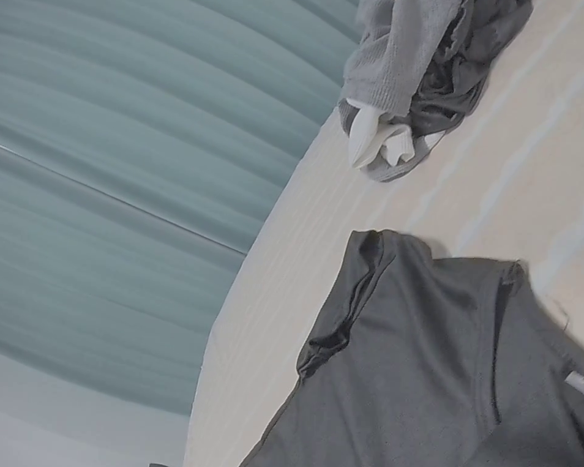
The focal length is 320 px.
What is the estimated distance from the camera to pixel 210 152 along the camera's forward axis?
1.632 m

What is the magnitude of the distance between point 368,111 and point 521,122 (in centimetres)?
16.3

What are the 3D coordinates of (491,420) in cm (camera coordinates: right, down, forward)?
(9.1, 8.6, 11.1)

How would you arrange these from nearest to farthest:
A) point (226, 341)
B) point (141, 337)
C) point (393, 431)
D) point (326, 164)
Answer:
point (393, 431), point (326, 164), point (226, 341), point (141, 337)

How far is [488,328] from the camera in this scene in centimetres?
13.8

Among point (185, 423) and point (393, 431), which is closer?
point (393, 431)

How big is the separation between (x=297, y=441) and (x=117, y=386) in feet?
8.250

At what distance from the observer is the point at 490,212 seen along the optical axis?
0.623ft

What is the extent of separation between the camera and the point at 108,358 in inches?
82.88

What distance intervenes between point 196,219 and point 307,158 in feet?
2.740

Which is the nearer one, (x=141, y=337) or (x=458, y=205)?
(x=458, y=205)

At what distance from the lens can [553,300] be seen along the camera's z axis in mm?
116

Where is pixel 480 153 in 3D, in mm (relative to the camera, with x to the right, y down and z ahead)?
(147, -73, 234)

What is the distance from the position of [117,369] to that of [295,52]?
7.377 feet

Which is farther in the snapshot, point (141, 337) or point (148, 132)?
point (141, 337)

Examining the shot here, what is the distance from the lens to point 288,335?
45.5 centimetres

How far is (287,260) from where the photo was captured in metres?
0.677

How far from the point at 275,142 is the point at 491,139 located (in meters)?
1.461

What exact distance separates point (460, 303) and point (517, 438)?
8.8cm

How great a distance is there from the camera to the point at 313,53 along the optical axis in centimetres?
147.5

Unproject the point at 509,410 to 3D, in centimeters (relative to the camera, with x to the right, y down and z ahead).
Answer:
(9.7, 7.9, 10.6)

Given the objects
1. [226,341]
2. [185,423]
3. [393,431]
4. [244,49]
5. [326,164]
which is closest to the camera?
[393,431]

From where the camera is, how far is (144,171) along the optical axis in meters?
1.652
